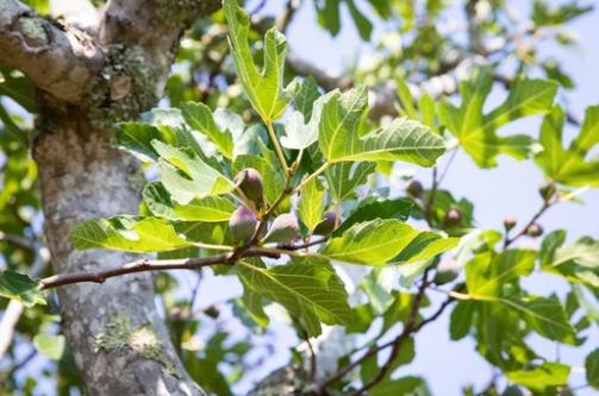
Question: How wide is the unripe fig at (282, 230) where the fingers would close on it?
Answer: 1.1 inches

Question: is the purple fig at (242, 225) thinner than 2 inches across
Answer: yes

Question: How far is the purple fig at (242, 225) from me, looking through this camera?
Answer: 46.3 inches

